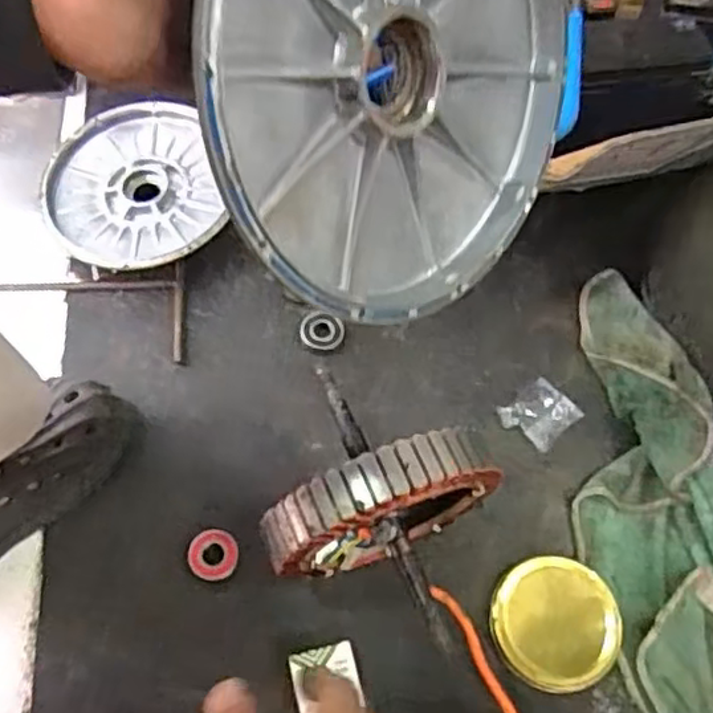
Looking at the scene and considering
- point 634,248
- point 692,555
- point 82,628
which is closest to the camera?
point 82,628

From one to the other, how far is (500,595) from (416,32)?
1.750 feet

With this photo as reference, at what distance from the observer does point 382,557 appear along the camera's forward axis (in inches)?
28.68

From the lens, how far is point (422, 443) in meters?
0.60

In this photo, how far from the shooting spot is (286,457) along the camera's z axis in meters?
0.80

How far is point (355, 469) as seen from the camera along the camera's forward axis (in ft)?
1.97

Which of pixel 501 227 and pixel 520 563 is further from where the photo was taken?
pixel 520 563

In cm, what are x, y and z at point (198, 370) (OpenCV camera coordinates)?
(-16.8, 1.5, 83.6)

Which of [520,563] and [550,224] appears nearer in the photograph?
[520,563]

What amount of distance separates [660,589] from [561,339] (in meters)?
0.27

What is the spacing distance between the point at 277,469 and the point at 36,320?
31.2 centimetres

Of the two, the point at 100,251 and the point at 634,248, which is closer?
the point at 100,251

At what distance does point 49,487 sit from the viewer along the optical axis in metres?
0.71

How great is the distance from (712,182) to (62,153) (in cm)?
75.0

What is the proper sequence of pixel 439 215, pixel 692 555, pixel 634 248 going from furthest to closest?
pixel 634 248
pixel 692 555
pixel 439 215

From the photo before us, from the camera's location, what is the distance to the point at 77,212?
86.8 centimetres

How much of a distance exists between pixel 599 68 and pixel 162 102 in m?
0.48

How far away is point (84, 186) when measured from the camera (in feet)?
2.90

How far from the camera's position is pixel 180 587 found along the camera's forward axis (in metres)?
0.72

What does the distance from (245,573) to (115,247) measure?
0.38m

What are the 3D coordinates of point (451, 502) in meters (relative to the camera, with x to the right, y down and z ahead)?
(0.084, 0.130, 0.711)

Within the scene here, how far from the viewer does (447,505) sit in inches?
28.23

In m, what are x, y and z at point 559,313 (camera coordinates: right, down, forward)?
(0.225, -0.048, 0.890)
